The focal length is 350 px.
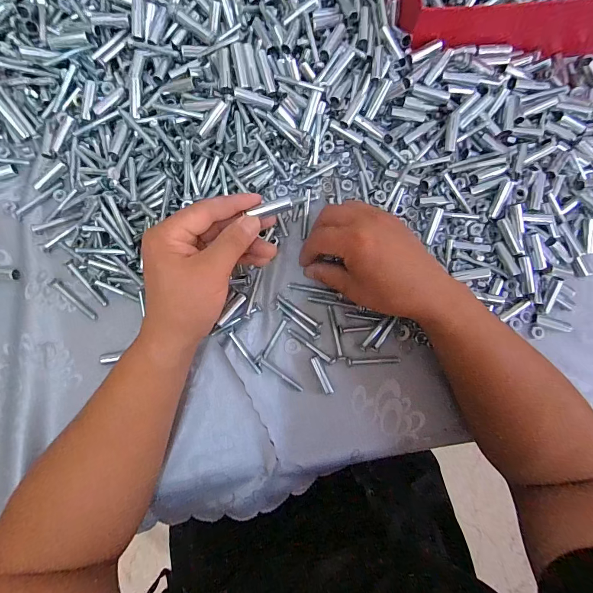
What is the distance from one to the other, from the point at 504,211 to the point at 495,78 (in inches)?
5.90

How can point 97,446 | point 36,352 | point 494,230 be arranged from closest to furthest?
point 97,446
point 36,352
point 494,230

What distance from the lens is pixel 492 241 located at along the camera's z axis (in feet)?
1.199

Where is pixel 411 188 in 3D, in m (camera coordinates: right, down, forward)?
(0.125, -0.117, 0.376)

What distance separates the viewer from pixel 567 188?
1.229ft

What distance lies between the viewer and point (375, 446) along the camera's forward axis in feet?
1.132

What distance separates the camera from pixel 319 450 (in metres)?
0.340

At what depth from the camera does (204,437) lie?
334 millimetres

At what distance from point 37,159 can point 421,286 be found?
40.2cm

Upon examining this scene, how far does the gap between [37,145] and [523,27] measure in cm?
53.1

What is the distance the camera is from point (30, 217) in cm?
34.8

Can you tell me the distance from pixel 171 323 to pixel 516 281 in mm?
341

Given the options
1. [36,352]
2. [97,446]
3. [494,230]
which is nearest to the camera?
[97,446]

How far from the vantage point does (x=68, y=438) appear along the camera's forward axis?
0.874ft

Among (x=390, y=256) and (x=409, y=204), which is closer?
(x=390, y=256)

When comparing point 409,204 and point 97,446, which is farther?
point 409,204

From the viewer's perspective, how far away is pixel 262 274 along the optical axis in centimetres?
35.9

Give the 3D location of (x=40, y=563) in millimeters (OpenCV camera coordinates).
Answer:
(-179, 187, 241)

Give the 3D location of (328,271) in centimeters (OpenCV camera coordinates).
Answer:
(3.0, -2.3, 32.5)

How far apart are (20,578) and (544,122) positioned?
0.620m

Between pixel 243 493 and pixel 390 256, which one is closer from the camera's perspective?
pixel 390 256

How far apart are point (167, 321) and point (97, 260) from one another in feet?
0.439

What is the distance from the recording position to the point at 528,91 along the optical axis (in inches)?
15.24
